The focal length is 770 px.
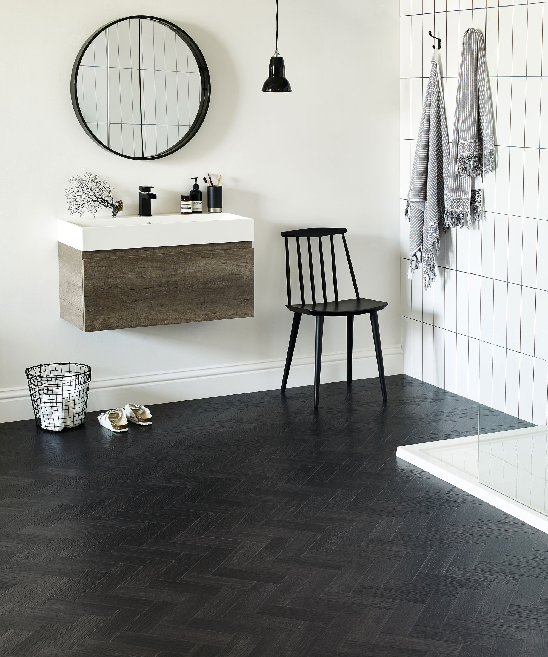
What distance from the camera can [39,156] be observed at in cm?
405

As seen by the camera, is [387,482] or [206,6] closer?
[387,482]

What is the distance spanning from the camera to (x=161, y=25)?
164 inches

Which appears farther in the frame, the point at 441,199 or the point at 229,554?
the point at 441,199

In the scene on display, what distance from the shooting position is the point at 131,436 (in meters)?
3.94

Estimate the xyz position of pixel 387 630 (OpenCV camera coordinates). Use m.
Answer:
(0.33, 0.87, 2.23)

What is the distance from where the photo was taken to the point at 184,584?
250 cm

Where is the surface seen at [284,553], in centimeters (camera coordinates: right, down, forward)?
(4, 79, 270)

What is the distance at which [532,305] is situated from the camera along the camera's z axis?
9.52ft

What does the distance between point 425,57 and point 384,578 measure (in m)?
3.19

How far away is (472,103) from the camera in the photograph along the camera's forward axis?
3.88 meters

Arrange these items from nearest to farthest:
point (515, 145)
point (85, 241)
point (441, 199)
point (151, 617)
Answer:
1. point (151, 617)
2. point (515, 145)
3. point (85, 241)
4. point (441, 199)

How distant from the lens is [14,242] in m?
4.07

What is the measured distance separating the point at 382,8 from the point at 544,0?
215 cm

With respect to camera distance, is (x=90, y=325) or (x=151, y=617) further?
(x=90, y=325)

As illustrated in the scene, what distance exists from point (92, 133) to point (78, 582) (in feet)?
8.07

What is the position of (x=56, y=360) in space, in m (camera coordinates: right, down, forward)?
(-1.20, 0.18, 4.28)

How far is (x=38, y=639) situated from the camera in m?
2.20

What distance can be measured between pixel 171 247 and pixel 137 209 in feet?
1.62

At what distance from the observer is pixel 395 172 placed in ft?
16.0

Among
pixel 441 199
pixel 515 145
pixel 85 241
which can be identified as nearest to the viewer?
pixel 515 145

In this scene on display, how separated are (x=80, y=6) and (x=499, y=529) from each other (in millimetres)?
3249

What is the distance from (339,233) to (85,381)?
1.75 m
